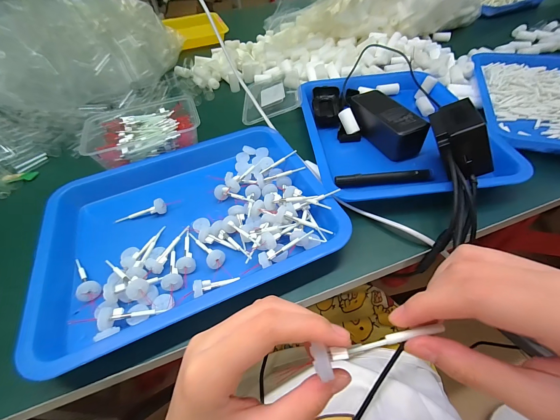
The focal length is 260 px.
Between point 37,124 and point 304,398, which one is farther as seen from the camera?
point 37,124

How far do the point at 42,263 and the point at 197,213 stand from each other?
0.173 m

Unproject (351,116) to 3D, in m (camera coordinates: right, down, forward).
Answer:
(0.116, -0.151, 0.425)

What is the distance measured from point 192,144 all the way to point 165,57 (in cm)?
33.6

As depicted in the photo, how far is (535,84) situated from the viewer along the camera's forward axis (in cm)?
47.4

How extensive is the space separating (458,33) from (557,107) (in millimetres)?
466

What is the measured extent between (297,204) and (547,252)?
121.9 centimetres

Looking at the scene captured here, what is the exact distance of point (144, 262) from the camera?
0.293 m

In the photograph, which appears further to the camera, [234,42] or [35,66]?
[234,42]

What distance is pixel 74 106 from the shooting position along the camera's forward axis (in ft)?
1.646

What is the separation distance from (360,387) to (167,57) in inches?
29.33

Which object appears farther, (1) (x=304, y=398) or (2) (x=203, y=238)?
(2) (x=203, y=238)

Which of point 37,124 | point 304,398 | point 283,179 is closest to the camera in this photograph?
point 304,398

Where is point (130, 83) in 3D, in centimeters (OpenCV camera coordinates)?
(-31.4, -26.4, 55.0)

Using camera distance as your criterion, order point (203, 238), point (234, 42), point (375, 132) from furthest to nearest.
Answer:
point (234, 42) → point (375, 132) → point (203, 238)

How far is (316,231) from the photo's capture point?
307 mm

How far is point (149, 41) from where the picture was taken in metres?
0.593

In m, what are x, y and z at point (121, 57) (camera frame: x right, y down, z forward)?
(-0.320, -0.308, 0.531)

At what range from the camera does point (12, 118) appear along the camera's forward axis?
0.485m

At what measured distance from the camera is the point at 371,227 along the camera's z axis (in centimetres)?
32.7

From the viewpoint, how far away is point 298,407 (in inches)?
5.45

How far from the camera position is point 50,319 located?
10.15 inches

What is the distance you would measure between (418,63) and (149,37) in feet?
1.960
